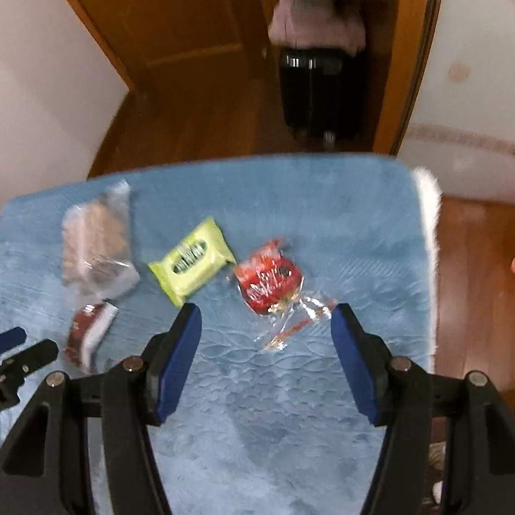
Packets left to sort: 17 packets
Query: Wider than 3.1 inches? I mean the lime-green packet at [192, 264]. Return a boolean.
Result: false
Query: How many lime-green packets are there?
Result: One
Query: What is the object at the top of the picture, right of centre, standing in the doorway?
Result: It is a black suitcase with something pink on top.
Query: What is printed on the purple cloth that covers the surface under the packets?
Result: The cloth is blue, not purple.
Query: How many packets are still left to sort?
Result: There are 17 packets left to sort.
